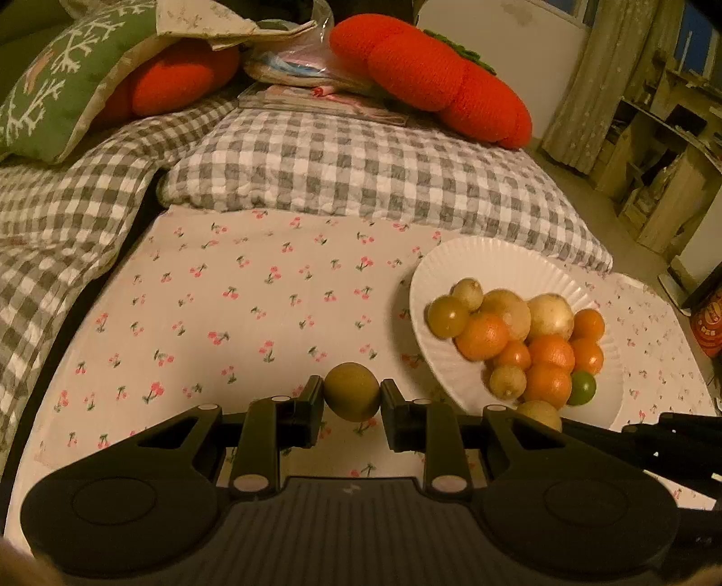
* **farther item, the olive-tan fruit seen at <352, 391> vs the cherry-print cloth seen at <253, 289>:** the cherry-print cloth
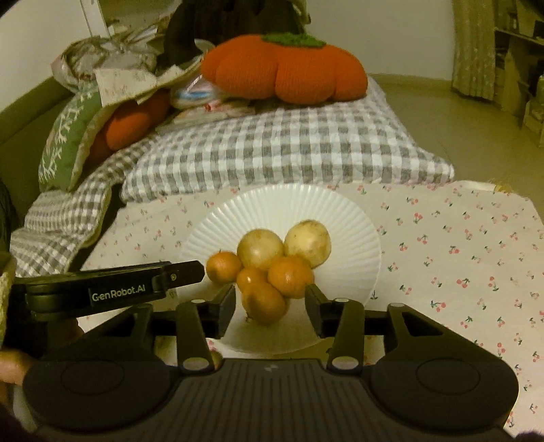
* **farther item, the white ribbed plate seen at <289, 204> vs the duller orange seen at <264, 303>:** the white ribbed plate
